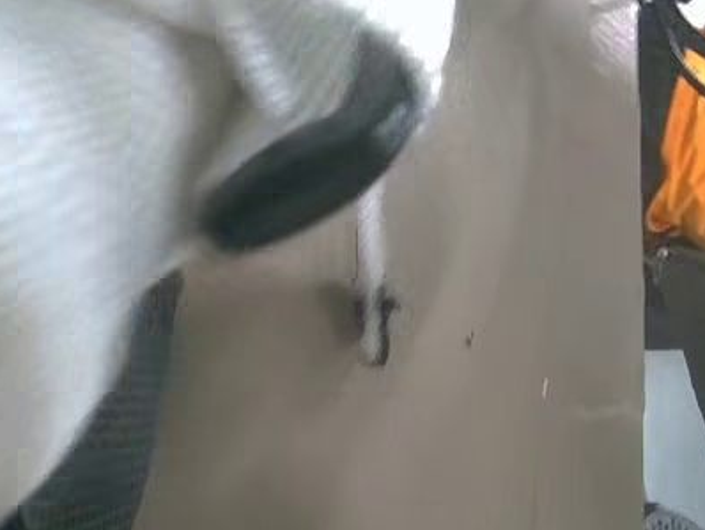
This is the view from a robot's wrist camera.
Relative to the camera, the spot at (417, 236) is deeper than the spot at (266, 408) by 1.6 in.
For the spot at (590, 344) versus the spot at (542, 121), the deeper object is the spot at (542, 121).
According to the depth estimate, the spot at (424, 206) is 6.3 in from the camera.
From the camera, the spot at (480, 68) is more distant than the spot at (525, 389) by 2.2 in.
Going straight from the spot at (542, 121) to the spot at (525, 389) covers 3.7 in.
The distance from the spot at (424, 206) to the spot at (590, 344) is 2.1 in.
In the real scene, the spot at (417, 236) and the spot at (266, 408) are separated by 2.2 in, point to point.
